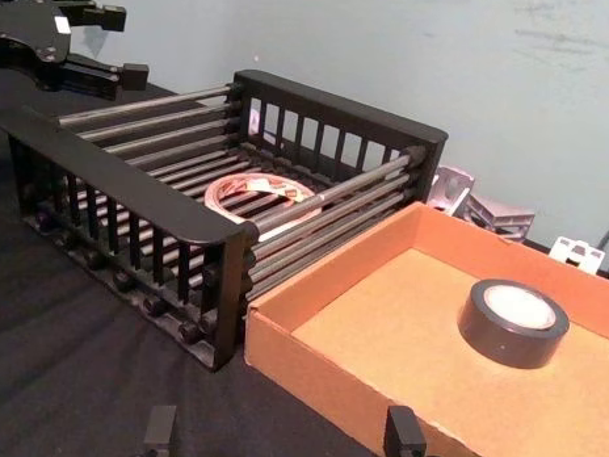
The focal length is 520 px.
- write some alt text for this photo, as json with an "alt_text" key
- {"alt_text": "a black rack with metal rods holding a coil of pinkish cable, next to an open cardboard box with a roll of dark tape inside, on a black cloth"}
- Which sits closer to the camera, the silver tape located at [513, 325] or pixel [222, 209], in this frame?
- the silver tape located at [513, 325]
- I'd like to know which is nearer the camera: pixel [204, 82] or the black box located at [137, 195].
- the black box located at [137, 195]
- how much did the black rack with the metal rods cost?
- i can't tell its price from the photo.
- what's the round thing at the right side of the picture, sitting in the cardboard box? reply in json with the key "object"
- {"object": "roll of tape"}
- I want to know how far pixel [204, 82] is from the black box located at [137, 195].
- approximately 48.2cm
